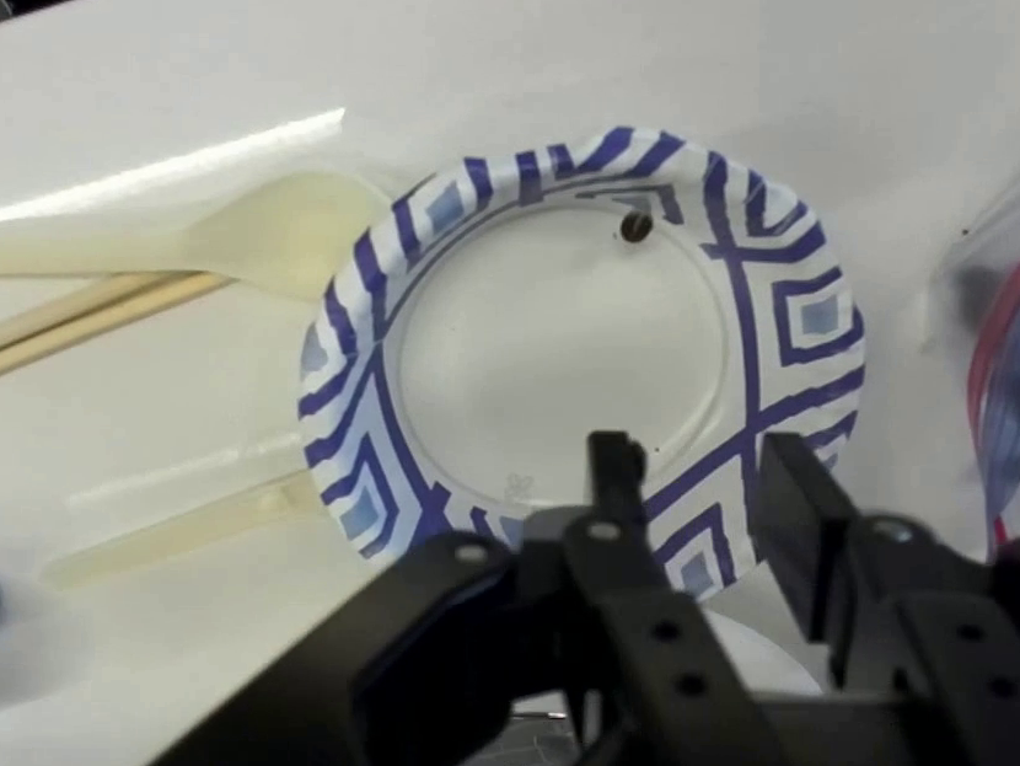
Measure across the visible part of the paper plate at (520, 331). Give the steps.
True size: about 14.4 cm
Edges: (314, 323), (861, 382)
Size in the image = sqrt((861 - 314)^2 + (382 - 323)^2) = 550 px
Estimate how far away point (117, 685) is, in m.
0.310
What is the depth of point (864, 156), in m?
0.251
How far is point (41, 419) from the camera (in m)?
0.261
